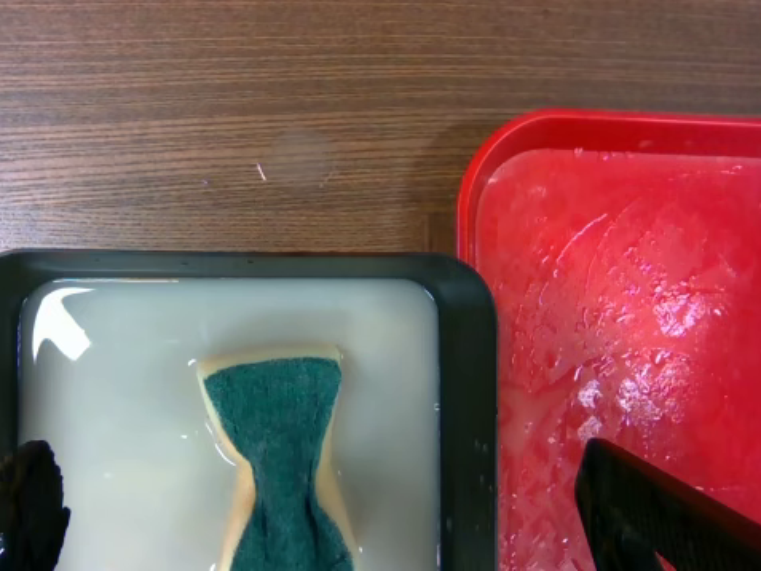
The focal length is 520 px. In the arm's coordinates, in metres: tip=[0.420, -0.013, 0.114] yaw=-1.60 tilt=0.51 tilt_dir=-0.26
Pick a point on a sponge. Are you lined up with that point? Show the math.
Sponge: pixel (272, 388)
Going straight down, the gripper lands at: (284, 390)
Offset right in the picture ~ -0.005 m
Offset up in the picture ~ 0.001 m
Picture right, in the arm's axes = (cos(yaw), sin(yaw)) = (cos(-1.60), sin(-1.60)) = (-0.029, -1.000)
Picture up, in the arm's axes = (-sin(yaw), cos(yaw)) = (1.000, -0.029)
Move = offset right * picture right + offset up * picture up = -0.005 * (-0.029, -1.000) + 0.001 * (1.000, -0.029) = (0.001, 0.005) m
New position = tip + move = (0.420, -0.013) + (0.001, 0.005) = (0.421, -0.008) m
Distance to move = sqrt(0.001**2 + 0.005**2) = 0.005 m
Lined up (within 0.02 m)? 0.005 < 0.02, so yes
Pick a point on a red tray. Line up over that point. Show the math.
Red tray: pixel (643, 222)
Going straight down, the gripper lands at: (284, 390)
Offset right in the picture ~ 0.168 m
Offset up in the picture ~ 0.071 m
Picture right, in the arm's axes = (cos(yaw), sin(yaw)) = (cos(-1.60), sin(-1.60)) = (-0.029, -1.000)
Picture up, in the arm's axes = (-sin(yaw), cos(yaw)) = (1.000, -0.029)
Move = offset right * picture right + offset up * picture up = 0.168 * (-0.029, -1.000) + 0.071 * (1.000, -0.029) = (0.066, -0.170) m
New position = tip + move = (0.420, -0.013) + (0.066, -0.170) = (0.486, -0.183) m
Distance to move = sqrt(0.066**2 + (-0.170)**2) = 0.182 m
Lined up before the move (within 0.02 m)? 0.182 >= 0.02, so no
